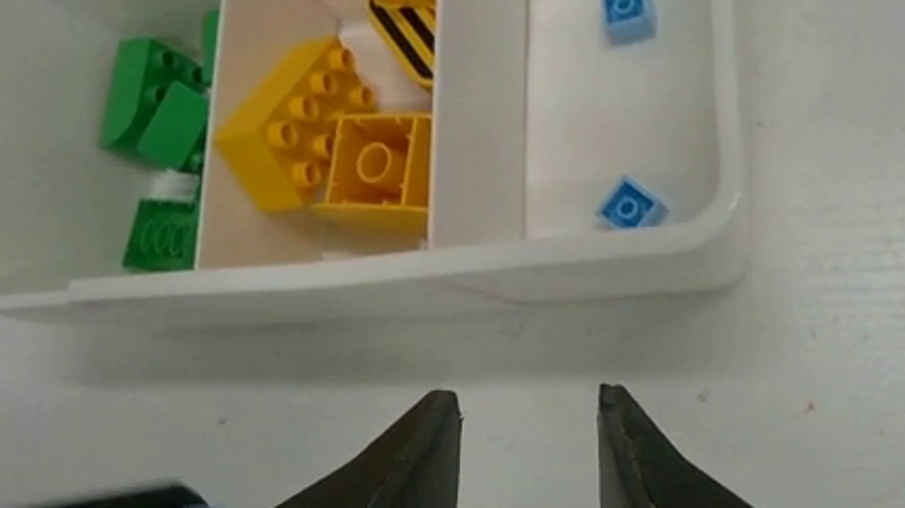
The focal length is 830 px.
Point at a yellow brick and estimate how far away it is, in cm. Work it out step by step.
Pixel: (274, 141)
Opposite edges: (258, 88), (330, 153)
Apparent size = √((330 - 258)² + (153 - 88)²) = 97 px
Actual size ≈ 3.2 cm
Distance = focal length · actual size / apparent size = 830 · 3.2 / 97 = 27.4 cm
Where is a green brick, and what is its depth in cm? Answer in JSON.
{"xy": [162, 242], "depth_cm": 33.5}
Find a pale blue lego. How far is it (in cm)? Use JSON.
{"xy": [628, 9], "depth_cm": 27.6}
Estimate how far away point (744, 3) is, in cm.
27.8
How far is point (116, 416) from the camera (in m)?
0.36
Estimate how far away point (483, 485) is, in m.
0.28
